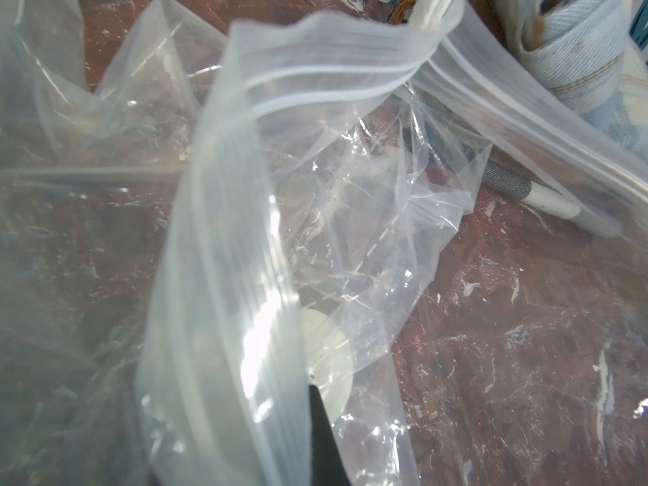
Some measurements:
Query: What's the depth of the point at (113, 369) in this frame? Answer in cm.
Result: 11.8 centimetres or so.
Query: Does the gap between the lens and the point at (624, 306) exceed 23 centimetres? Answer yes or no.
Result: Yes
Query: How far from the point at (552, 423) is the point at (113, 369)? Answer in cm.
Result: The distance is about 29.9 centimetres.
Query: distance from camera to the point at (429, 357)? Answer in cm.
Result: Its depth is about 19.8 centimetres.
